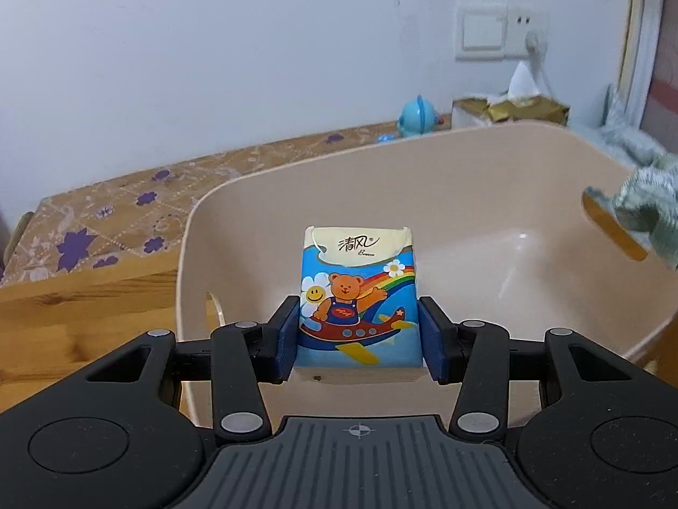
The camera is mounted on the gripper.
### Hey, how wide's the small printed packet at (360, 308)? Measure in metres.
0.041 m

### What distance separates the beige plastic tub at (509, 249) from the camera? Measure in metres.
0.353 m

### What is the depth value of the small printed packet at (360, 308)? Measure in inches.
5.4 in

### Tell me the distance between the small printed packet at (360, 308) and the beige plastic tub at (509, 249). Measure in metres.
0.256 m

